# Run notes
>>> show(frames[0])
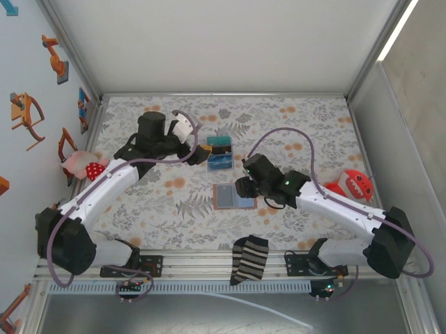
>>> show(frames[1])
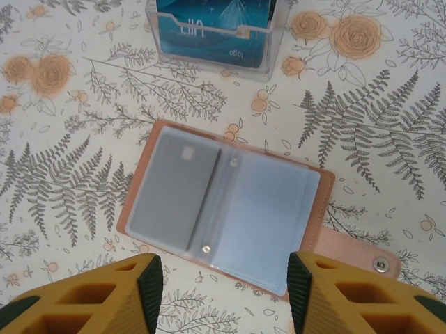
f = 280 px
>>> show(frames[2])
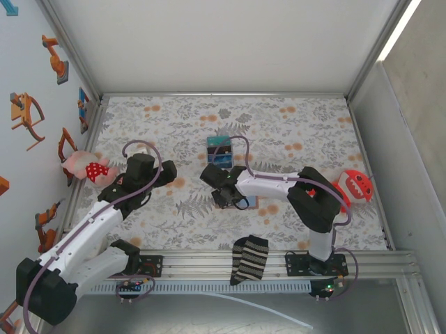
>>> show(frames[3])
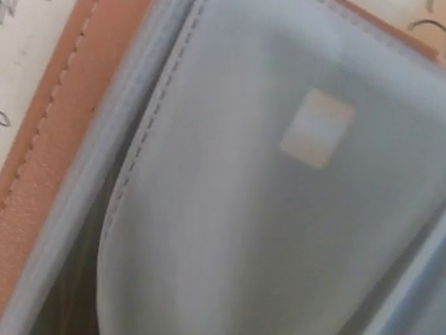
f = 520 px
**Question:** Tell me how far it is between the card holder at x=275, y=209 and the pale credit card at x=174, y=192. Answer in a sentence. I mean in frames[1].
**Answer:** distance from the card holder at x=275, y=209 to the pale credit card at x=174, y=192 is roughly 82 mm

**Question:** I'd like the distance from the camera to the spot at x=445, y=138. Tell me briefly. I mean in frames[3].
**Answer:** The depth of the spot at x=445, y=138 is 98 mm.

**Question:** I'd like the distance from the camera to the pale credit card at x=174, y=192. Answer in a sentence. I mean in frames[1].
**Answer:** The estimated depth of the pale credit card at x=174, y=192 from the camera is 226 mm.

